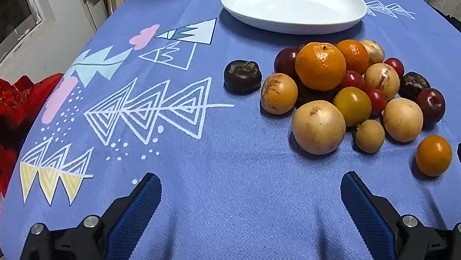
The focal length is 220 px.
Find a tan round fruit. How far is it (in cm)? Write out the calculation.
Location: (318, 123)
Edge pixels: (312, 101), (325, 153)
Size in pixels = √((325 - 312)² + (153 - 101)²) = 54 px
True size ≈ 4.3 cm
Depth = focal length × true size / size in pixels = 220 × 4.3 / 54 = 17.5 cm
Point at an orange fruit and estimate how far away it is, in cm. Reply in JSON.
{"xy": [320, 64], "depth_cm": 18.1}
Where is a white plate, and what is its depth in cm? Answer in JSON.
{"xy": [287, 5], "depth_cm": 38.3}
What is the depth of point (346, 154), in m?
0.180
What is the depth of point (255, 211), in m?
0.153
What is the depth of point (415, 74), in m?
0.217
